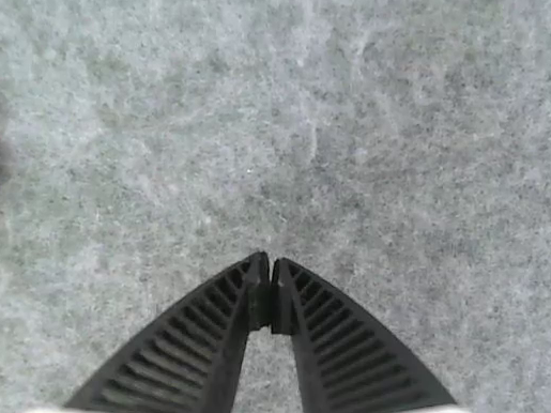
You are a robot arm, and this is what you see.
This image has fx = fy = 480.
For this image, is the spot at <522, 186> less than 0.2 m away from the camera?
yes

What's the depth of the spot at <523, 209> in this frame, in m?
0.155 m

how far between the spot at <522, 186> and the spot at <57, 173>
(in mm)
146 mm

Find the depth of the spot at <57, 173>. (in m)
0.148 m

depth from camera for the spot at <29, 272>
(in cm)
15.0 cm

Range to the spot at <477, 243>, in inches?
6.1 in

